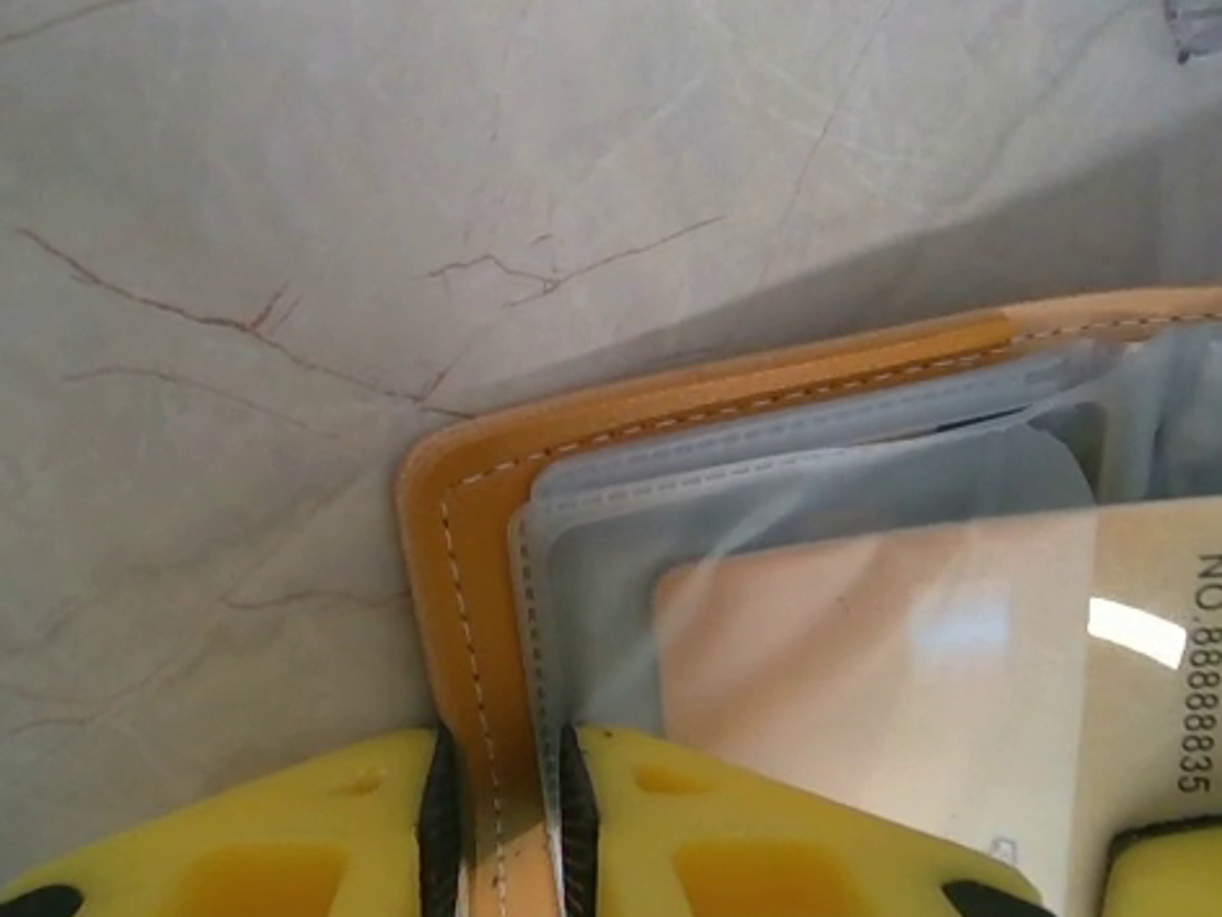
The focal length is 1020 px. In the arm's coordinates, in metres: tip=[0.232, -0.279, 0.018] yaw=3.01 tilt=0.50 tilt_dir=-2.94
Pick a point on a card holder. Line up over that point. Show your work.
Card holder: pixel (456, 550)
Going straight down, the gripper lands at: (508, 779)
Gap right in the image ≈ -0.004 m
Gap up in the image ≈ 0.024 m
Image right, in the arm's axes = (cos(yaw), sin(yaw)) = (cos(3.01), sin(3.01)) = (-0.991, 0.131)
Image up, in the arm's axes = (-sin(yaw), cos(yaw)) = (-0.131, -0.991)
Move = gap right · image right + gap up · image up = -0.004 · (-0.991, 0.131) + 0.024 · (-0.131, -0.991) = (0.001, -0.024) m
Target = tip + move = (0.232, -0.279) + (0.001, -0.024) = (0.233, -0.303) m
Length of the move = √(0.001² + (-0.024)²) = 0.024 m
Lined up before moving (within 0.02 m)? 0.024 ≥ 0.02, so no
